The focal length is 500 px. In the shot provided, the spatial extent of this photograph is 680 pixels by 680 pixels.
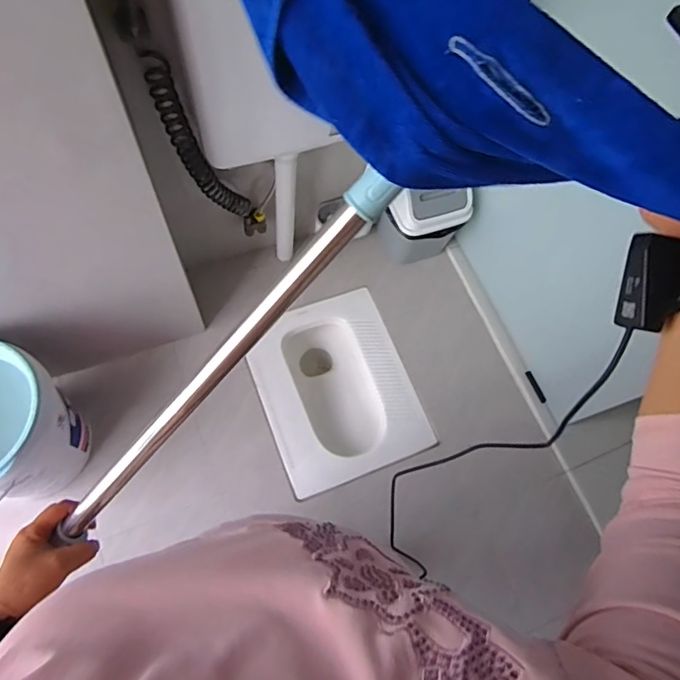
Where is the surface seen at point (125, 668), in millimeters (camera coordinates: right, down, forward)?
(-100, 153, 232)

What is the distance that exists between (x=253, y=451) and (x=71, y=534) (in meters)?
0.853

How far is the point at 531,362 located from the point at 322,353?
2.079ft

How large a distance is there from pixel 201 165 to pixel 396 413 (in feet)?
2.688

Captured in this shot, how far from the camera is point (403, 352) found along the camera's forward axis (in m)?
1.484

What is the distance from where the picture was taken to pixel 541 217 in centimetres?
137.4

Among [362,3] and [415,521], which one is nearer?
[362,3]

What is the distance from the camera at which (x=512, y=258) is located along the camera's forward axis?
57.17 inches

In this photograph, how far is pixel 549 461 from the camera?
51.94 inches

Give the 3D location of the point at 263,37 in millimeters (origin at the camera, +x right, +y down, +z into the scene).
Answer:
(-45, -178, 293)

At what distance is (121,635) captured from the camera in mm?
249

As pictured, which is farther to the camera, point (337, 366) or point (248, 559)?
point (337, 366)

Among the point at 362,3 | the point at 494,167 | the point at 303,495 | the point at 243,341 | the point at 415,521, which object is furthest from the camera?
the point at 415,521

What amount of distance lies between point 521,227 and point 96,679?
4.684ft

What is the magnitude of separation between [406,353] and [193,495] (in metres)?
0.712

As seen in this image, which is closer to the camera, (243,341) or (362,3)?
(362,3)

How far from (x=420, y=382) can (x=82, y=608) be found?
125.4 centimetres

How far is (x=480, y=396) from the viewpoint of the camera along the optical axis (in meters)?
1.428

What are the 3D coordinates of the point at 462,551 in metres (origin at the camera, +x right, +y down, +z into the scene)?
(0.340, 0.587, 1.379)

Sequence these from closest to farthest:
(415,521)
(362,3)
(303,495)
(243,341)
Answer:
(362,3), (243,341), (303,495), (415,521)

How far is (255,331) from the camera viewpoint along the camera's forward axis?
37.4 cm

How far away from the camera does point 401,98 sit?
0.940ft

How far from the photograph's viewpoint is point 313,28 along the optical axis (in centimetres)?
28.1
